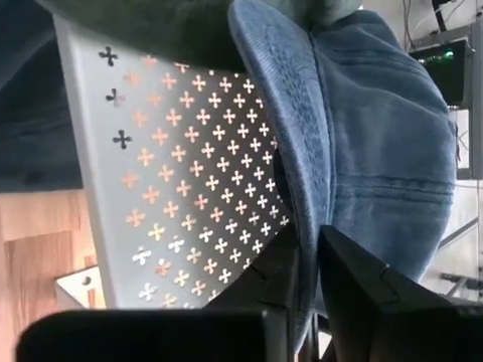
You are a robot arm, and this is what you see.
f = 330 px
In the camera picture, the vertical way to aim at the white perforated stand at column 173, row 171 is up.
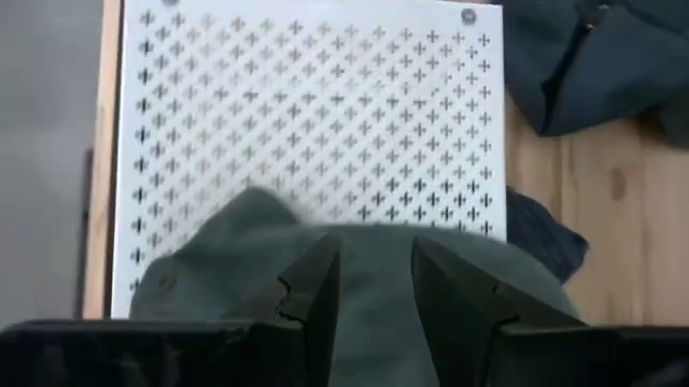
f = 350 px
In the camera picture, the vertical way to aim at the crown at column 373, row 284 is down.
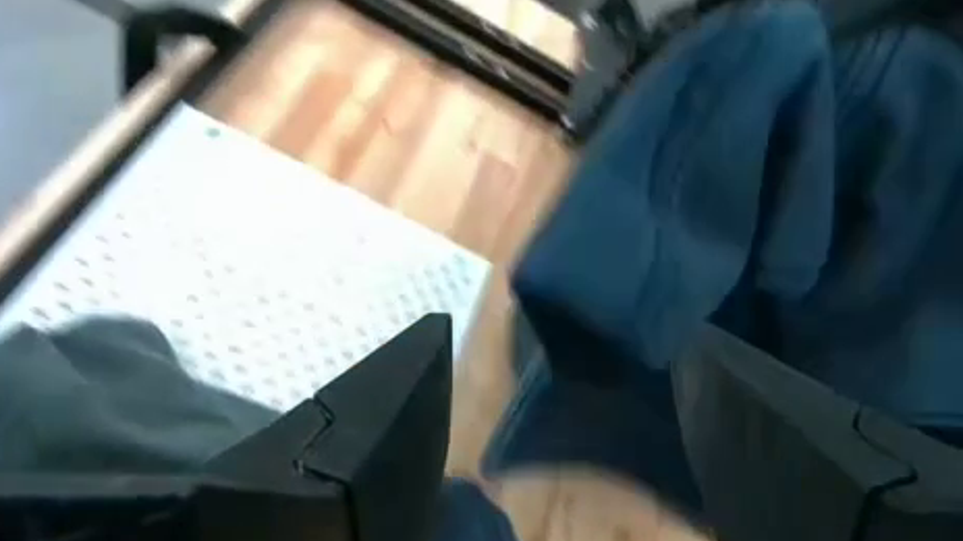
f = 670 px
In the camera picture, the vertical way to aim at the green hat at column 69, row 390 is down.
